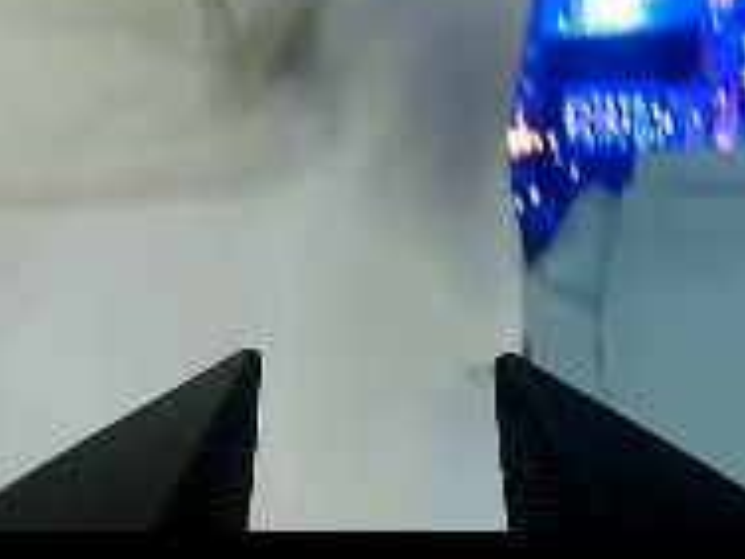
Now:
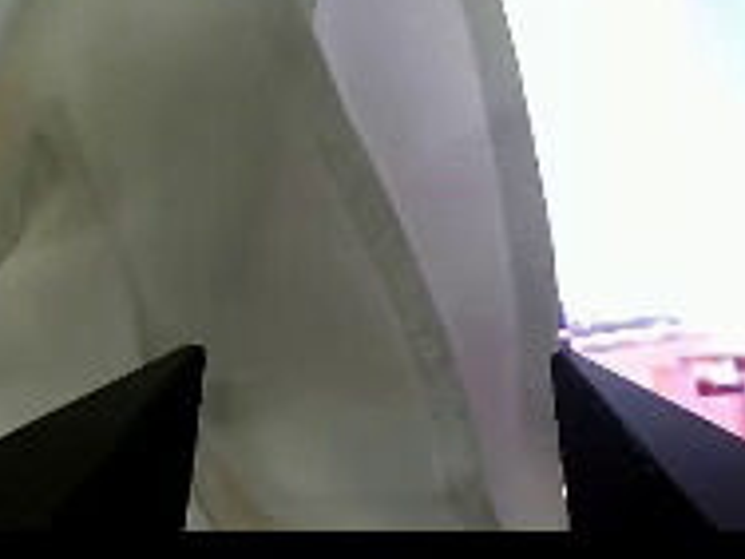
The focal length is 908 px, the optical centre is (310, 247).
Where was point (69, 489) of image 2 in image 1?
on the gripper
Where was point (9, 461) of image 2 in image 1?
on the gripper
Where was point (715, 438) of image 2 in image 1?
on the gripper
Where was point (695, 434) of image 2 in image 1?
on the gripper
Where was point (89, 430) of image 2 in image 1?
on the gripper
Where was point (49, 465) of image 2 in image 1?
on the gripper
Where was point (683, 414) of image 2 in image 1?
on the gripper
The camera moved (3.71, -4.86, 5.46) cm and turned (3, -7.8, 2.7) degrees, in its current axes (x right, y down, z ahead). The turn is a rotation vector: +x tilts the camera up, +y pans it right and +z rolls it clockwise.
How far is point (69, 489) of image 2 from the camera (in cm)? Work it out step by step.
In image 1: it moves with the camera, so can't triangulate
Depth by eye ≈ 12.1 cm
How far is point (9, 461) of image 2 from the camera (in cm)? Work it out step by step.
In image 1: it moves with the camera, so can't triangulate
Depth by eye ≈ 11.8 cm
